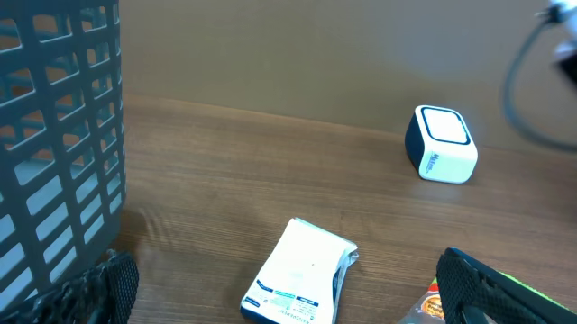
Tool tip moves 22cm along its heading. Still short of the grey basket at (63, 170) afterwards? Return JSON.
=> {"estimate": false}
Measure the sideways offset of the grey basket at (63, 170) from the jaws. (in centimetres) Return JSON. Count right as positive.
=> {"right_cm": -14.6}
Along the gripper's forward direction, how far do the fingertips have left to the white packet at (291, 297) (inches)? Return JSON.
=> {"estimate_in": 4.0}
